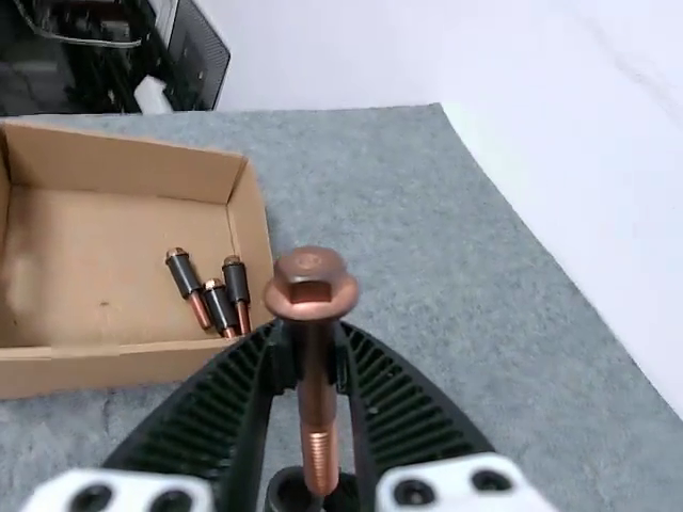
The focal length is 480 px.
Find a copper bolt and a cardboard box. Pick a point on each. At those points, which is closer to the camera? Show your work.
Copper bolt: pixel (312, 290), depth ≈ 11.5 cm
Cardboard box: pixel (96, 205), depth ≈ 46.9 cm
Comparison: 11.5 < 46.9
Closer: copper bolt
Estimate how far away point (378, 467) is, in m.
0.082
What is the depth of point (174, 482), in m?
0.075
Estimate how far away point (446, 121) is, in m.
0.784
